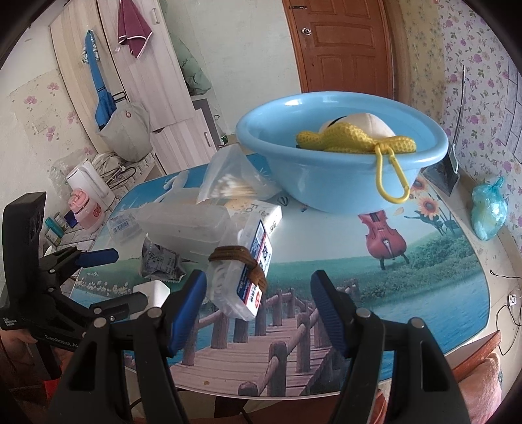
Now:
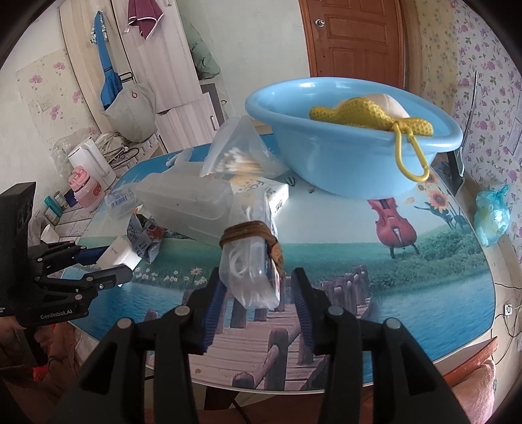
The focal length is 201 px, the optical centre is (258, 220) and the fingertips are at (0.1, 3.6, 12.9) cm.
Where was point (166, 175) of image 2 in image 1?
[164, 204]
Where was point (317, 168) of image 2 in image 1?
[308, 189]
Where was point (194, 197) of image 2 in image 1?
[194, 223]
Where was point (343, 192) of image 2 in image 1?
[333, 209]
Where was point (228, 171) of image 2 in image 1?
[223, 196]
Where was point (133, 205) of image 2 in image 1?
[134, 229]
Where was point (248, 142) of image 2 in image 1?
[240, 168]
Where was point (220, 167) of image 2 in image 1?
[215, 193]
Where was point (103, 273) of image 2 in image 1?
[113, 303]
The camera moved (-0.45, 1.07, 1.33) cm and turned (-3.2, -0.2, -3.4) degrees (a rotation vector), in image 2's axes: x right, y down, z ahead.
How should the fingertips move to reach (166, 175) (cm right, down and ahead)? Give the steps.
In image 1: (164, 204)
Lens distortion: too large to triangulate
Estimated depth ~ 18.1 cm
Right of the camera ~ -9.1 cm
Down from the camera ~ -4.4 cm
Offset = (right, down, depth) - fingertips = (-9.1, -4.4, 18.1) - (0.1, 3.6, 12.9) = (-9.2, -8.0, 5.2) cm
If I closed now, would that point be between the fingertips? no
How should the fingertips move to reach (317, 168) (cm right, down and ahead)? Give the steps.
In image 1: (308, 189)
Lens distortion: too large to triangulate
Estimated depth ~ 17.3 cm
Right of the camera ~ 5.4 cm
Down from the camera ~ -4.7 cm
Offset = (right, down, depth) - fingertips = (5.4, -4.7, 17.3) - (0.1, 3.6, 12.9) = (5.3, -8.3, 4.4) cm
If I closed now, would that point be between the fingertips? no
